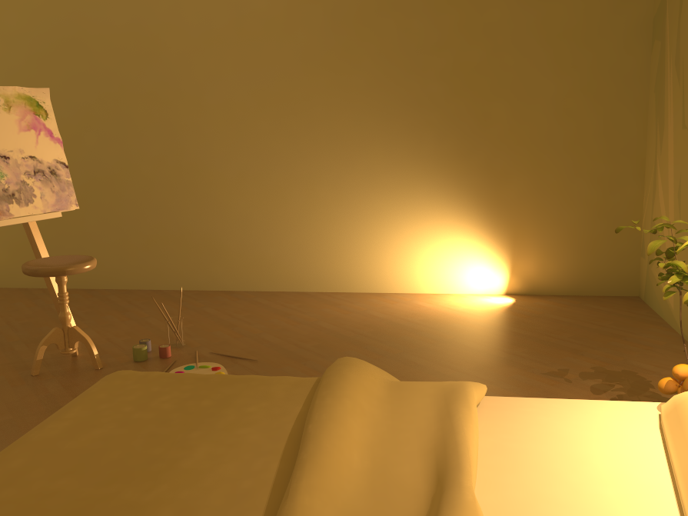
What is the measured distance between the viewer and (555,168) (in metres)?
4.55

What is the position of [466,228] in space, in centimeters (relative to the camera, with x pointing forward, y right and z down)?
(472, 85, -20)

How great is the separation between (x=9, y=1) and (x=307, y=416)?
4.60 m

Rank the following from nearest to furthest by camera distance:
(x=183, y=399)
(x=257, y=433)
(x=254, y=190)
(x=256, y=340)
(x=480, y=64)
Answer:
(x=257, y=433) → (x=183, y=399) → (x=256, y=340) → (x=480, y=64) → (x=254, y=190)

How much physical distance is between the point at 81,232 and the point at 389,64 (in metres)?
2.62

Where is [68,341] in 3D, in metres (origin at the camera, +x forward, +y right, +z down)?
(3.47, -1.40, 0.42)

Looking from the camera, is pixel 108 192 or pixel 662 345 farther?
pixel 108 192

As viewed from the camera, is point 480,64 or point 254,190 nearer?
point 480,64

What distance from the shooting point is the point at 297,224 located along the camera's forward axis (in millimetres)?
4905

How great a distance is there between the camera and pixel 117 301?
4836 mm

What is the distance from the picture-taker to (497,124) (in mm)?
4553

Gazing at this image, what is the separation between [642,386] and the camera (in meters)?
3.05

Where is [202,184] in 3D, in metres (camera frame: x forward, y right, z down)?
(4.96, -1.03, -0.53)

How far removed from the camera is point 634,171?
4.47m

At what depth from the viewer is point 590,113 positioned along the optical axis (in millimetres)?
4449

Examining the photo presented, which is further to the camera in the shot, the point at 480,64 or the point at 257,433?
the point at 480,64

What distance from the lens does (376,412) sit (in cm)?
179

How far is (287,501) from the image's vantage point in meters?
1.27

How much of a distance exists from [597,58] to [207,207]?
9.37ft

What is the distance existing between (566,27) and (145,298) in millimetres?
3409

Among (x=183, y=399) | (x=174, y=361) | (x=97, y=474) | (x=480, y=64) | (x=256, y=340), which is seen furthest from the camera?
(x=480, y=64)

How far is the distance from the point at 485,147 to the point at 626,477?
3.33 m

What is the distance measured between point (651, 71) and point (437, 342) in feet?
7.44
